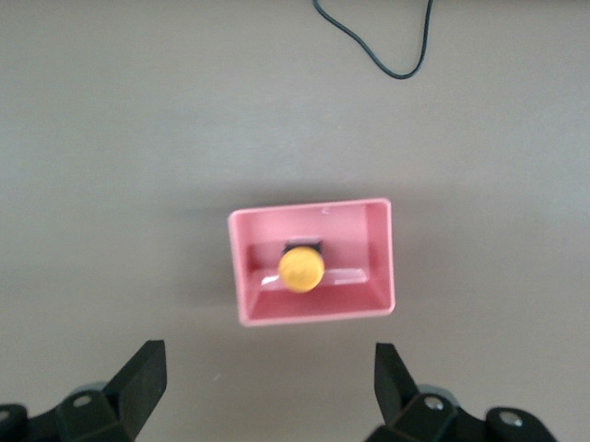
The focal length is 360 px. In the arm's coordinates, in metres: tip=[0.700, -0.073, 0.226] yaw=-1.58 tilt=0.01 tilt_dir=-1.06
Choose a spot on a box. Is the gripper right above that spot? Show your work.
Box: pixel (383, 250)
Spot straight below the gripper: (282, 270)
Error right in the picture ≈ 0.099 m
Error up in the picture ≈ 0.010 m
Picture right, in the arm's axes = (cos(yaw), sin(yaw)) = (cos(-1.58), sin(-1.58)) = (-0.009, -1.000)
Picture up, in the arm's axes = (-sin(yaw), cos(yaw)) = (1.000, -0.009)
Move = error right × picture right + error up × picture up = 0.099 × (-0.009, -1.000) + 0.010 × (1.000, -0.009) = (0.009, -0.099) m
New position = tip + move = (0.700, -0.073) + (0.009, -0.099) = (0.709, -0.172) m
Length of the move = √(0.009² + (-0.099)²) = 0.099 m
Lined up (within 0.02 m)? 0.099 ≥ 0.02, so no
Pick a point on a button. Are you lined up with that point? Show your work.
Button: pixel (301, 269)
Spot straight below the gripper: (282, 270)
Error right in the picture ≈ 0.017 m
Error up in the picture ≈ 0.001 m
Picture right, in the arm's axes = (cos(yaw), sin(yaw)) = (cos(-1.58), sin(-1.58)) = (-0.009, -1.000)
Picture up, in the arm's axes = (-sin(yaw), cos(yaw)) = (1.000, -0.009)
Move = error right × picture right + error up × picture up = 0.017 × (-0.009, -1.000) + 0.001 × (1.000, -0.009) = (0.001, -0.017) m
New position = tip + move = (0.700, -0.073) + (0.001, -0.017) = (0.701, -0.090) m
Length of the move = √(0.001² + (-0.017)²) = 0.017 m
Lined up (within 0.02 m)? 0.017 < 0.02, so yes
